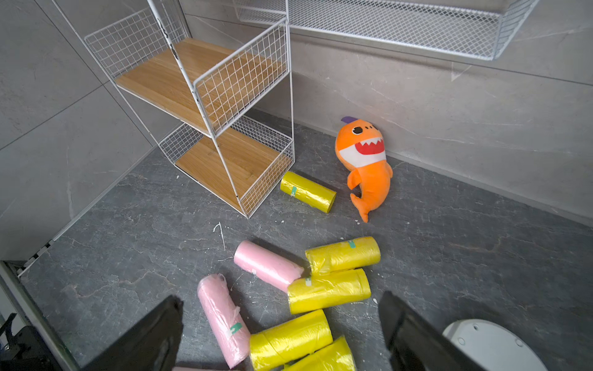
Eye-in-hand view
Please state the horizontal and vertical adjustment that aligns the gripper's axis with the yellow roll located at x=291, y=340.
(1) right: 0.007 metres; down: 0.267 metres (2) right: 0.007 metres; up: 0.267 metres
(1)
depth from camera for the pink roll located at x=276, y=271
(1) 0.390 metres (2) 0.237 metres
(1)
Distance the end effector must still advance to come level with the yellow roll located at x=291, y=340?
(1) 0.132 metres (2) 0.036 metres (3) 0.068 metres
(1)
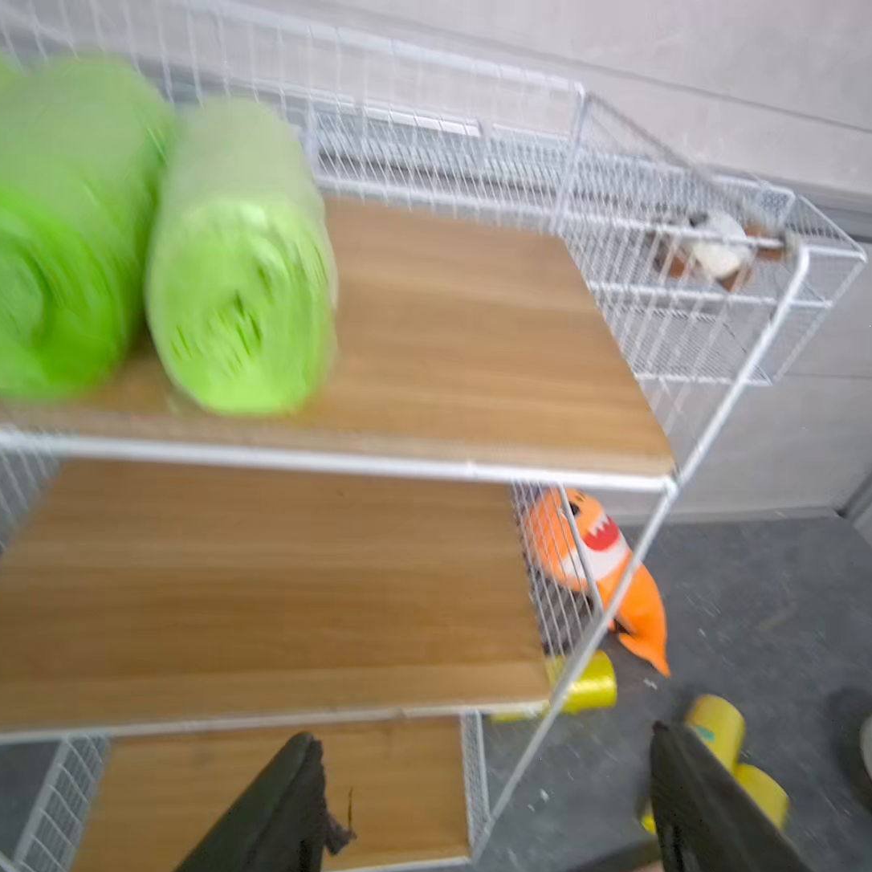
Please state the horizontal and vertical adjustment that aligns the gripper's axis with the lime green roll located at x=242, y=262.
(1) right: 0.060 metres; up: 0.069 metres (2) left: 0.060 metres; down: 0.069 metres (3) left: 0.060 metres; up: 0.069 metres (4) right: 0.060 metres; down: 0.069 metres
(3)
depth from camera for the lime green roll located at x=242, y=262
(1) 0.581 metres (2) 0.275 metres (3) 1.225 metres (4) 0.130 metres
(4)
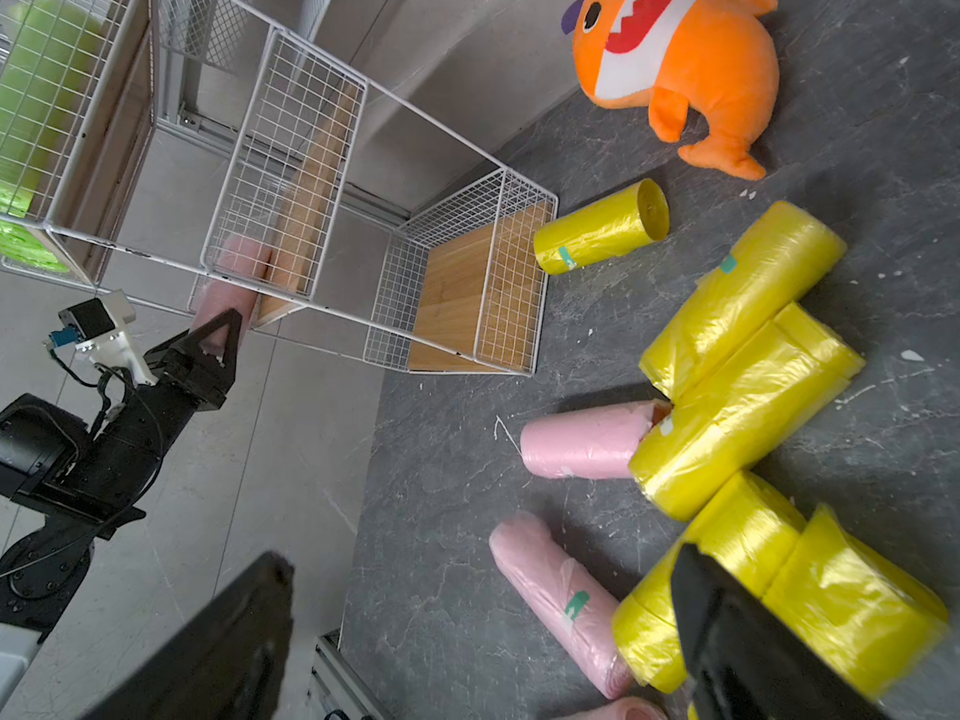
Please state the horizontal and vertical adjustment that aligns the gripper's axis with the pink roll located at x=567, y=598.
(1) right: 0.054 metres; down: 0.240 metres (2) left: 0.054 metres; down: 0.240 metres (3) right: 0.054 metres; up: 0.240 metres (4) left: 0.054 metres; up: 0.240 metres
(1)
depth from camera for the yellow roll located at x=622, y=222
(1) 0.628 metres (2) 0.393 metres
(2)
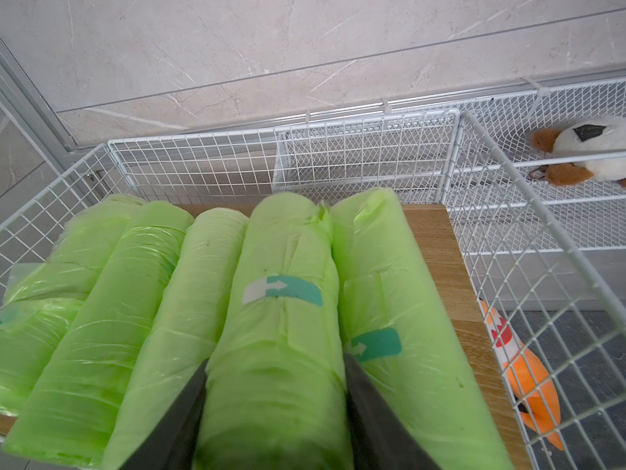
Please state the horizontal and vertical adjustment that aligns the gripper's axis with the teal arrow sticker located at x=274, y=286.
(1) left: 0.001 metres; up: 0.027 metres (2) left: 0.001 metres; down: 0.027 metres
(1)
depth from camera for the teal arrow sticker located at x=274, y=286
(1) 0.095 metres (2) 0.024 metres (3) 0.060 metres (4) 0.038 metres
(1)
